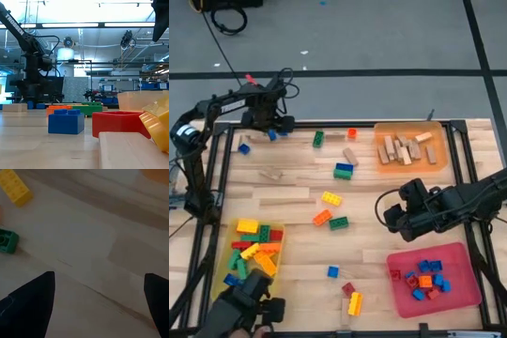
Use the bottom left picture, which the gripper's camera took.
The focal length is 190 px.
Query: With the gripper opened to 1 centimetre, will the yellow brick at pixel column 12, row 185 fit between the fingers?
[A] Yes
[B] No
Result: B
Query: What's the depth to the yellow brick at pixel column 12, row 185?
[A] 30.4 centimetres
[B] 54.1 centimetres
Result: A
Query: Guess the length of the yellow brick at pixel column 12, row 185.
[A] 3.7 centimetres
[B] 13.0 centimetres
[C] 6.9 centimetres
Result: C
